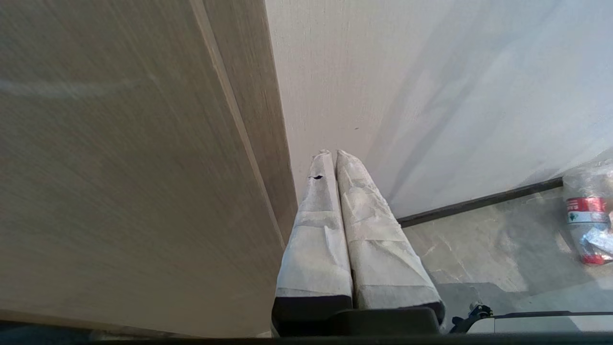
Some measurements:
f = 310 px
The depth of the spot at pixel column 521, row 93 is 423 millimetres.
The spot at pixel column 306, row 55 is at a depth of 285 millimetres.
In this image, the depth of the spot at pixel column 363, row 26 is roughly 273 millimetres.
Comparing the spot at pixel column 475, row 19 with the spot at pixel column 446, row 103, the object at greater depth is the spot at pixel column 446, row 103.
